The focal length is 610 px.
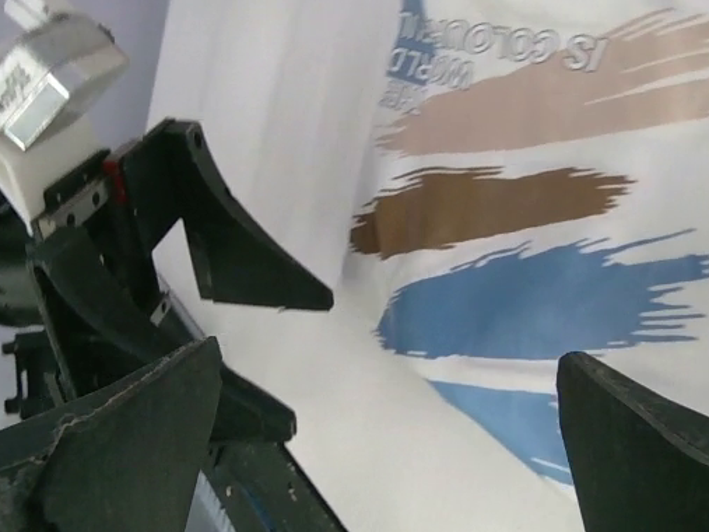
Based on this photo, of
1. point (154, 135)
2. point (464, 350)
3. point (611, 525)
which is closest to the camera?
point (611, 525)

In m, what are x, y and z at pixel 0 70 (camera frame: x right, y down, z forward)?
(-0.120, -0.066, 0.217)

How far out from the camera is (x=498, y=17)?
28.2 centimetres

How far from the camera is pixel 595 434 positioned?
0.376 feet

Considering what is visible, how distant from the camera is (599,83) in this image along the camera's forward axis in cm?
23.3

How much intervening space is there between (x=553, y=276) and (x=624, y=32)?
0.10m

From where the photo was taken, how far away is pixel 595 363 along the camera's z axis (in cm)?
12.6

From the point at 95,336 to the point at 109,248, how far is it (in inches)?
2.56

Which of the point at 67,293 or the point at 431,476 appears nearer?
the point at 67,293

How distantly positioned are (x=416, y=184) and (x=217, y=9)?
0.37 m

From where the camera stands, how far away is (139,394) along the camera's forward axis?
0.11 meters

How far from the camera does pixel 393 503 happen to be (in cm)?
35.9

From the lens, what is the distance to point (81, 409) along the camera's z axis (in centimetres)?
10.1

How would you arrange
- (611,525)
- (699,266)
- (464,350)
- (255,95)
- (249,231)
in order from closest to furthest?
(611,525) → (699,266) → (464,350) → (249,231) → (255,95)

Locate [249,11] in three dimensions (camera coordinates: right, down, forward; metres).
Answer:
(-0.088, -0.216, 0.531)

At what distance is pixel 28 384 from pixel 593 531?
48.6 cm

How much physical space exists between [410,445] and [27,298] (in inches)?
8.33

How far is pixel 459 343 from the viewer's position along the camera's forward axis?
266 mm

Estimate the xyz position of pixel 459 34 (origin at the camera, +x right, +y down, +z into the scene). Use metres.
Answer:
(0.054, -0.117, 0.307)

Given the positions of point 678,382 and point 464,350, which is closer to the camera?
point 678,382

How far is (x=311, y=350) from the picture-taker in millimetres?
436

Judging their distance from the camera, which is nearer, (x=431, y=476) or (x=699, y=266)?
(x=699, y=266)

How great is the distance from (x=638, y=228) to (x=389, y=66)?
183 mm
